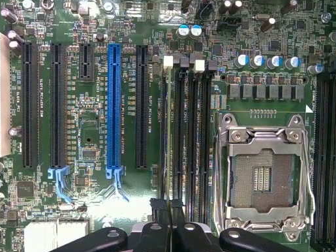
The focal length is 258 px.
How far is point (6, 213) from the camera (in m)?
0.194
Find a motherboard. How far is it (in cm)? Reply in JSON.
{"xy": [89, 144], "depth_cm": 19.6}
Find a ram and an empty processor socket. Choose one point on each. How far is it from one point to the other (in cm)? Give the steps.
Ram: pixel (169, 143), depth ~ 18.9 cm
Empty processor socket: pixel (263, 176), depth ~ 20.3 cm
Difference in the image plane ~ 8.0 cm
Depth difference = 20.3 - 18.9 = 1.4 cm
Distance = sqrt(difference in the image plane**2 + depth difference**2) = sqrt(8.0**2 + 1.4**2) = 8.1 cm
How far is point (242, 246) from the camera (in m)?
0.092
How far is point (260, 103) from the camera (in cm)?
20.3
